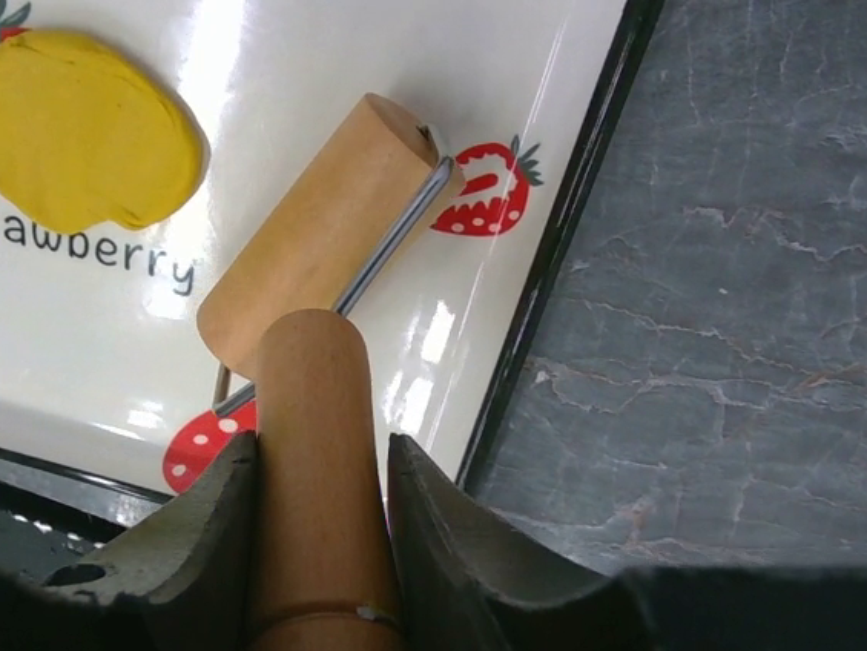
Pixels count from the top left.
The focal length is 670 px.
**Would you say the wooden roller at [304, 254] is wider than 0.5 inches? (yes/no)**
Yes

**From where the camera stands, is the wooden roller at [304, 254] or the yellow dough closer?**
The wooden roller

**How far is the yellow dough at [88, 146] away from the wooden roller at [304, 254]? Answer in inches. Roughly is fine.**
4 inches

